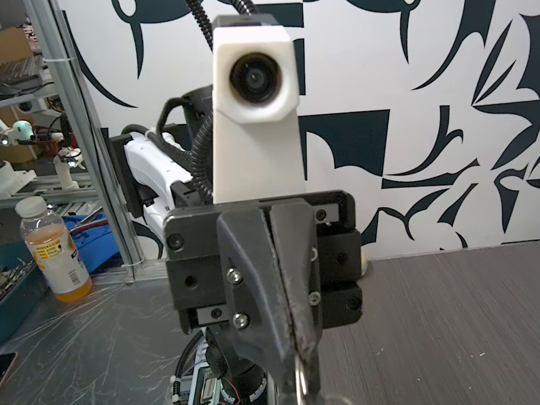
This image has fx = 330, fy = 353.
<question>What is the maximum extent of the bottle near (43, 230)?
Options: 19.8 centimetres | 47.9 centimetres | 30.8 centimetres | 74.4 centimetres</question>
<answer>19.8 centimetres</answer>
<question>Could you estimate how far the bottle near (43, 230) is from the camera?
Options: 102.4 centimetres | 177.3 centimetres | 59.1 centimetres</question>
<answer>59.1 centimetres</answer>
